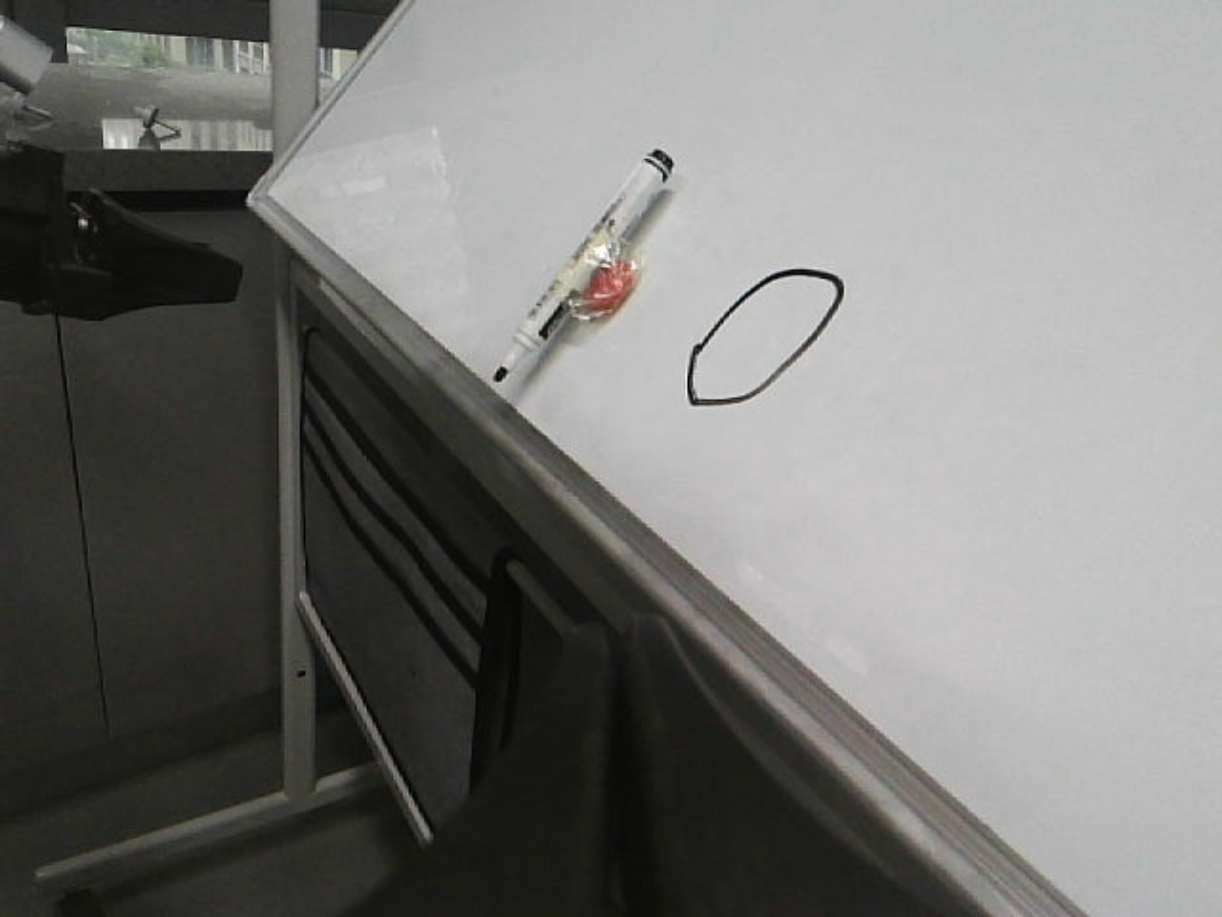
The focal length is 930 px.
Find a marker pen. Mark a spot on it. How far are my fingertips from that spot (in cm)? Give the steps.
Where the fingertips would meet: at (624, 692), depth ≈ 11.7 cm
Marker pen: at (652, 172), depth ≈ 45.2 cm
Forward = object depth - fingertip depth = 45.2 - 11.7 = 33.5 cm
Right of the fingertips ≈ 1.5 cm
Down from the fingertips ≈ -16.0 cm
Total distance = √(forward² + right² + down²) = √(33.5² + 1.5² + (-16.0)²) = 37.2 cm
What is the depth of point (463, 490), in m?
0.597
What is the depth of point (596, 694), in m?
0.093
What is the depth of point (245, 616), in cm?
122.3
